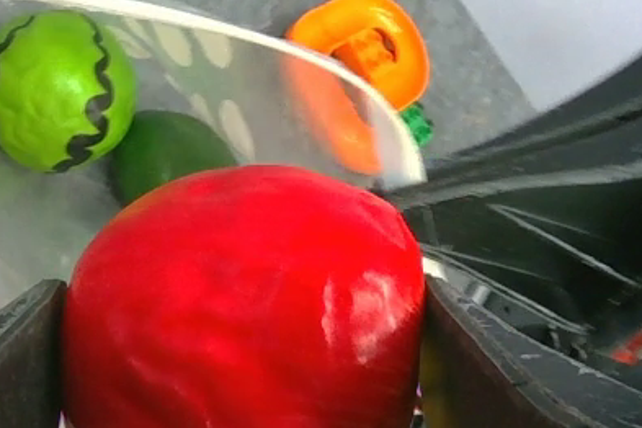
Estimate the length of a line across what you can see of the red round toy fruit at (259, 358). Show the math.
Physical span ≈ 6.3 cm
Edges: (63, 340), (416, 373)
Apparent span = √((416 − 63)² + (373 − 340)²) = 355 px
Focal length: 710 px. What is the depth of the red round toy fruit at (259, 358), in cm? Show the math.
Distance from the camera = focal length × physical span / apparent span = 710 × 6.3 / 355 = 12.6 cm
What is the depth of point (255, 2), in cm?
51.7
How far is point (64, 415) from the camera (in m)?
0.132
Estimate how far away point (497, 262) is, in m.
0.215
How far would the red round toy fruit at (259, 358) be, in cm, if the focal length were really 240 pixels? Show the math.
Distance from the camera = focal length × physical span / apparent span = 240 × 6.3 / 355 = 4.3 cm
